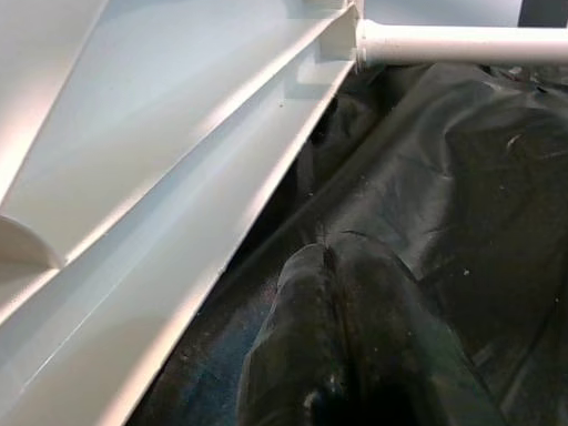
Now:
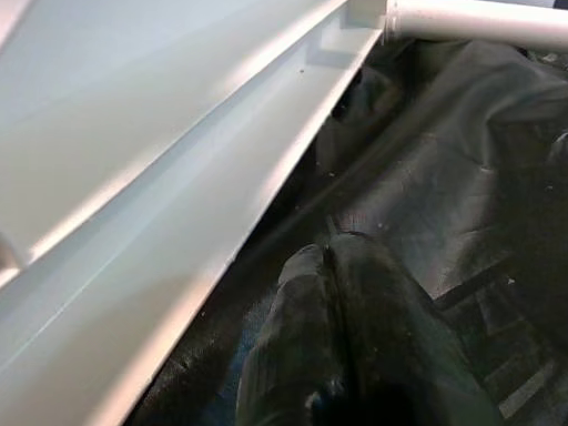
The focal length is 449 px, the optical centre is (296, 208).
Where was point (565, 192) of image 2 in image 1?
[513, 190]
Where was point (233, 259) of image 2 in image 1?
[224, 269]
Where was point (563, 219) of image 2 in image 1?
[511, 213]
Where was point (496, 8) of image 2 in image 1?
[455, 32]
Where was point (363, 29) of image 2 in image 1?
[337, 62]
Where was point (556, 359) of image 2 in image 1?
[503, 333]
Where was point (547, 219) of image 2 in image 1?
[497, 214]
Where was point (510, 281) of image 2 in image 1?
[466, 272]
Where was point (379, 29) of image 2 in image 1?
[352, 60]
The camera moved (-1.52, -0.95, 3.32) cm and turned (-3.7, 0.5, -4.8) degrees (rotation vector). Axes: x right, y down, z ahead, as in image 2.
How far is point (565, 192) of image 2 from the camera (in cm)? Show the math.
Match in image 1: (513, 190)
Lens distortion: small
Without the rotation = (513, 190) rotated by (3.7, -0.5, 4.8) degrees = (511, 179)
Parallax in x = 511 - 565 = -54 px
Pixels from centre = 511 - 296 = 215 px
Depth = (focal length × move right - pixels from centre × move ahead) / parallax = (449 × (-1.52) - 215 × 3.32) / (-54) = (-682.48 - 713.8) / (-54) = -1396.28 / (-54) = 25.9 cm
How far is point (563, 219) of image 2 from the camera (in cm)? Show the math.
Match in image 1: (511, 213)
Lens distortion: small
Without the rotation = (511, 213) rotated by (3.7, -0.5, 4.8) degrees = (506, 202)
Parallax in x = 506 - 563 = -57 px
Pixels from centre = 506 - 296 = 210 px
Depth = (focal length × move right - pixels from centre × move ahead) / parallax = (449 × (-1.52) - 210 × 3.32) / (-57) = (-682.48 - 697.2) / (-57) = -1379.68 / (-57) = 24.2 cm
